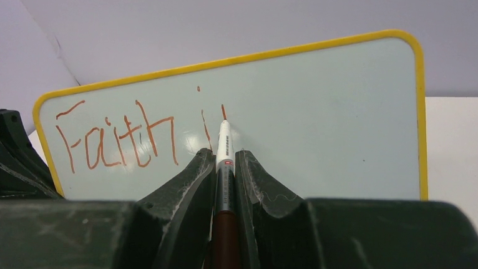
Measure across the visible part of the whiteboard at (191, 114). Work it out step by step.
Real span ≈ 34.8 cm
Edge pixels: (33, 115), (424, 114)
Span in the image = √((424 − 33)² + (115 − 114)²) = 391 px
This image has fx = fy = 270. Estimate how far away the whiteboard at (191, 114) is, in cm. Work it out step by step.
Distance = focal length × real span ÷ span in the image = 270 × 34.8 ÷ 391 = 24.0 cm
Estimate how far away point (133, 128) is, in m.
0.252
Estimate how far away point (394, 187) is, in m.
0.226
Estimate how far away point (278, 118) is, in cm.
23.0
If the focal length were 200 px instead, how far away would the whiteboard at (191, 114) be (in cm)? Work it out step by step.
Distance = focal length × real span ÷ span in the image = 200 × 34.8 ÷ 391 = 17.8 cm
